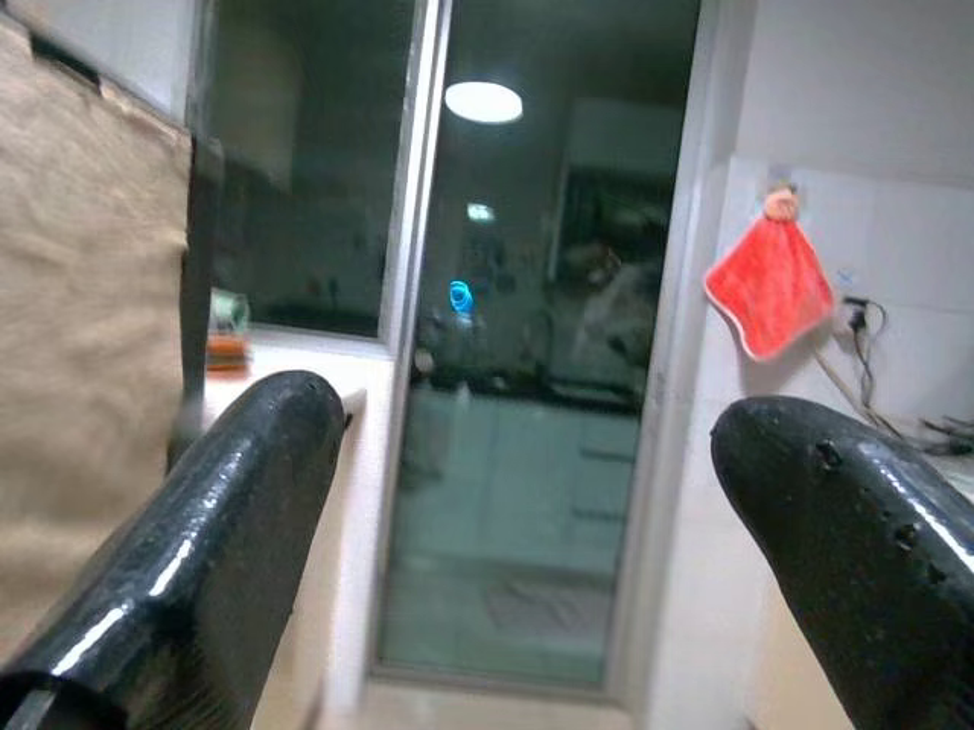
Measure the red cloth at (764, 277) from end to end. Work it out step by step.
Real span ≈ 19.4 cm
Edges: (741, 243), (802, 333)
Span in pixels = √((802 - 741)² + (333 - 243)²) = 109 px
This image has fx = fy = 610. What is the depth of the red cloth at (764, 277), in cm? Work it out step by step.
Distance from the camera = focal length · real span / span in pixels = 610 · 19.4 / 109 = 108.6 cm
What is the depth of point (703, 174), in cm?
118.7
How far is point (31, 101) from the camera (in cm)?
40.5
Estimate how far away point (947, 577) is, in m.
0.06
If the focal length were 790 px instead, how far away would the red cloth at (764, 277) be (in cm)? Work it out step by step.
Distance from the camera = focal length · real span / span in pixels = 790 · 19.4 / 109 = 140.6 cm
